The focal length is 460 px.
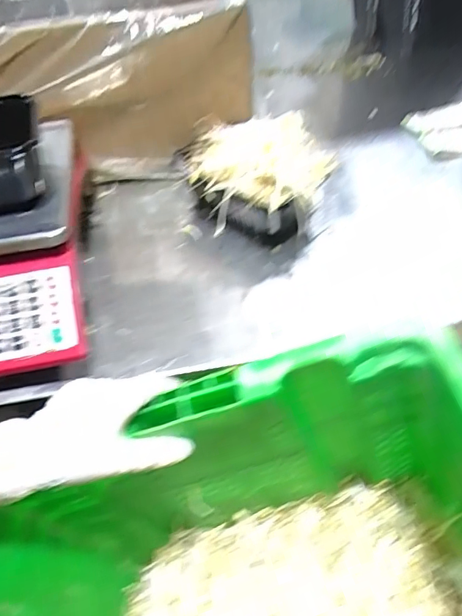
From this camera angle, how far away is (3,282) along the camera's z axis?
0.43 metres

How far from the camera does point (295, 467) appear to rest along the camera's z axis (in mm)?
432

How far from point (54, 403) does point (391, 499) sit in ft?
1.13

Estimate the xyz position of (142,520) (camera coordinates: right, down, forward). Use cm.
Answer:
(-9.3, 22.3, 47.7)

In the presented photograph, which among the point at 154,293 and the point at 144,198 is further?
the point at 144,198

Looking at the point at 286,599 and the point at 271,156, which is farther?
the point at 271,156

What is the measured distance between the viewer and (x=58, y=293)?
43.3 centimetres

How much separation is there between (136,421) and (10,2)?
722mm

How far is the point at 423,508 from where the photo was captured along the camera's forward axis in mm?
431

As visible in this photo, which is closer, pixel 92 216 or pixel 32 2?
pixel 92 216

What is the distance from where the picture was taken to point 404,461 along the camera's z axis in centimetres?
45.8

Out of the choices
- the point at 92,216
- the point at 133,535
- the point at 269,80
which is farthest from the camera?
the point at 269,80

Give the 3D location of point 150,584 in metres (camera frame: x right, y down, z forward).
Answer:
(-0.088, 0.299, 0.493)

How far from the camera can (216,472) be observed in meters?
0.42

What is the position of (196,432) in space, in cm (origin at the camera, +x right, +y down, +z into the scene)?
(-2.7, 9.8, 35.8)

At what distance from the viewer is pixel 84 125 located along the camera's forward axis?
623 mm

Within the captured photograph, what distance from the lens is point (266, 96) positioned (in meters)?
0.81

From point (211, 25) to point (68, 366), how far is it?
16.88 inches

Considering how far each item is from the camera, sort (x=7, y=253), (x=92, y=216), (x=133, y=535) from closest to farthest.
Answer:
(x=7, y=253) → (x=133, y=535) → (x=92, y=216)

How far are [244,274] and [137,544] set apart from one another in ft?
1.07

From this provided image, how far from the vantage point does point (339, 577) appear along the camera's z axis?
428 millimetres

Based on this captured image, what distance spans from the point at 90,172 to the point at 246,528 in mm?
512

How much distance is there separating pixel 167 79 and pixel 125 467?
1.577 ft
